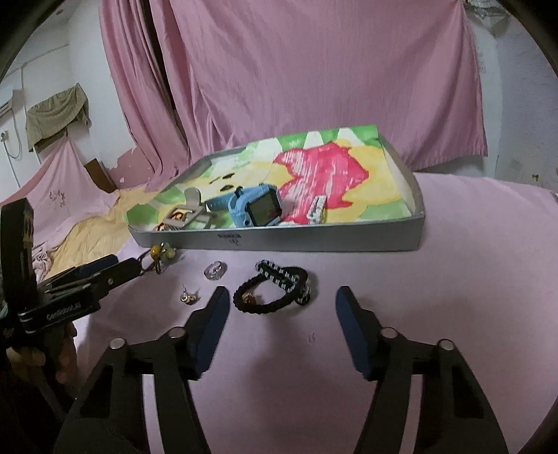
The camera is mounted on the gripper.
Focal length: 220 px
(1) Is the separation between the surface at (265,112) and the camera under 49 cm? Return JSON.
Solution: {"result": false}
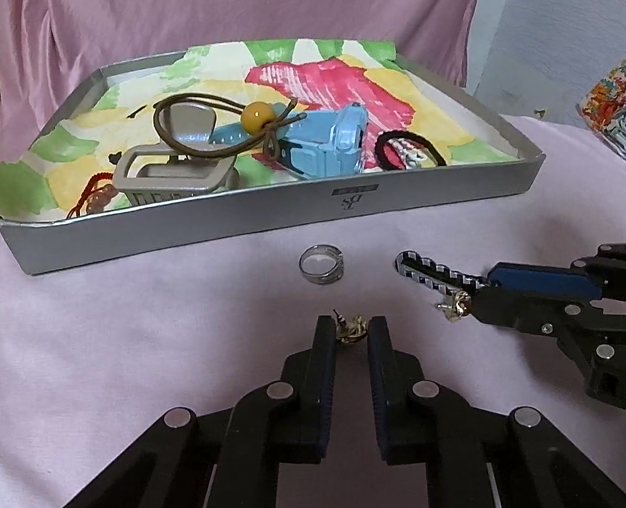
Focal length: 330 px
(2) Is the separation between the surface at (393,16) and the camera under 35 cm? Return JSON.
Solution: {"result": false}
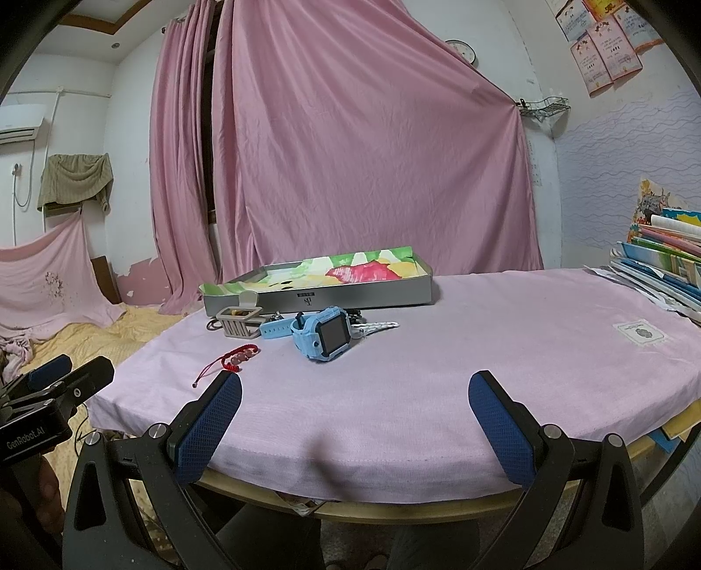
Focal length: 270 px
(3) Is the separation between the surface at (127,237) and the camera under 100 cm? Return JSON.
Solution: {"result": false}
